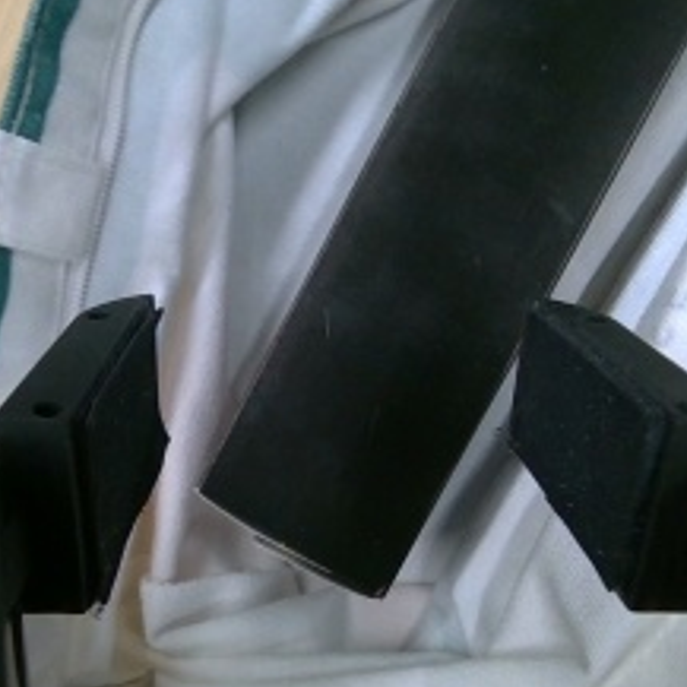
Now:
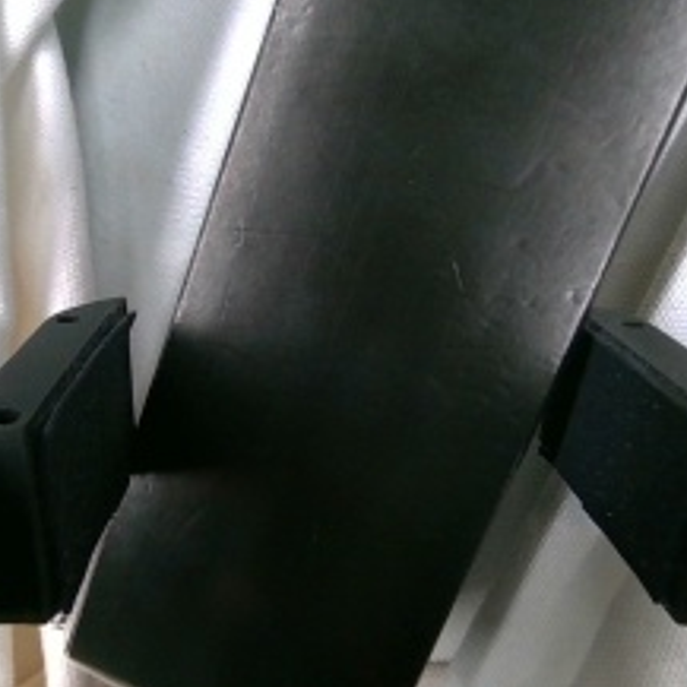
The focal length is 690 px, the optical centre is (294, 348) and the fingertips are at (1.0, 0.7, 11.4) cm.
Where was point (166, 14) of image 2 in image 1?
[298, 112]
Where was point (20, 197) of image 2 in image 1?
[197, 207]
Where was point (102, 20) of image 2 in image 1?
[258, 110]
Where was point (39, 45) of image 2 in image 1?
[222, 120]
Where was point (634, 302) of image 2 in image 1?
[602, 300]
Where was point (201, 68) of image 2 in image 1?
[317, 148]
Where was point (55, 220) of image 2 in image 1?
[214, 225]
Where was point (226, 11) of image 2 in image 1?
[341, 115]
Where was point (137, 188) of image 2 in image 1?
[261, 218]
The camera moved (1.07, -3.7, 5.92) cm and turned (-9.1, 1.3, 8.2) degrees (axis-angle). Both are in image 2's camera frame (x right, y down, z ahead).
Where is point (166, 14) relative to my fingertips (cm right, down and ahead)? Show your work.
Same point in image 1: (298, 112)
Lens distortion: small
Corrected for the turn = (298, 112) rotated by (9.1, -1.3, -8.2) degrees = (238, -15)
Shift in x = 238 - 166 = 72 px
Pixels from centre = 238 - 294 = -56 px
Depth = (focal length × move right - pixels from centre × move ahead) / shift = (690 × 1.07 - (-56) × 5.92) / 72 = (738.3 - (-331.52)) / 72 = 1069.82 / 72 = 14.9 cm
Right of the camera = (x - centre x) × depth / focal length = (166 - 294) × 14.9 / 690 = -2.8 cm
Down from the camera = (y - centre y) × depth / focal length = (14 - 348) × 14.9 / 690 = -7.2 cm
From the fingertips = (right, down, depth) - fingertips = (-2.8, -7.2, 14.9) - (1.0, 0.7, 11.4) = (-3.8, -7.9, 3.5) cm
Is that point where the fingertips would close? no
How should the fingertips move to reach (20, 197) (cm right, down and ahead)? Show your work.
Same point in image 1: (197, 207)
Lens distortion: small
Corrected for the turn = (197, 207) rotated by (9.1, -1.3, -8.2) degrees = (148, 105)
Shift in x = 148 - 20 = 128 px
Pixels from centre = 148 - 294 = -146 px
Depth = (focal length × move right - pixels from centre × move ahead) / shift = (690 × 1.07 - (-146) × 5.92) / 128 = (738.3 - (-864.32)) / 128 = 1602.62 / 128 = 12.5 cm
Right of the camera = (x - centre x) × depth / focal length = (20 - 294) × 12.5 / 690 = -5.0 cm
Down from the camera = (y - centre y) × depth / focal length = (197 - 348) × 12.5 / 690 = -2.7 cm
From the fingertips = (right, down, depth) - fingertips = (-5.0, -2.7, 12.5) - (1.0, 0.7, 11.4) = (-6.0, -3.4, 1.1) cm
Is that point where the fingertips would close? no
